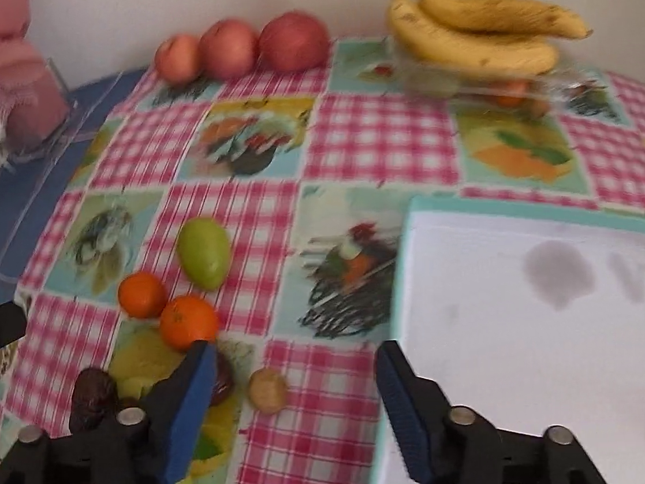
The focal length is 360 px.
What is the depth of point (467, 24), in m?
0.24
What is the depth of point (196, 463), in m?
0.19
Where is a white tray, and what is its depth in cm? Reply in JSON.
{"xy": [593, 323], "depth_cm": 16.6}
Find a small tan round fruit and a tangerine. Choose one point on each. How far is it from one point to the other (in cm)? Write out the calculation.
Small tan round fruit: at (266, 385), depth ≈ 18.5 cm
Tangerine: at (186, 320), depth ≈ 20.5 cm
Gap across the image ≈ 5.9 cm
Depth gap = 20.5 − 18.5 = 2.0 cm
Total distance = √(gap across the image² + depth gap²) = √(5.9² + 2.0²) = 6.2 cm
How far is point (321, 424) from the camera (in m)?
0.19
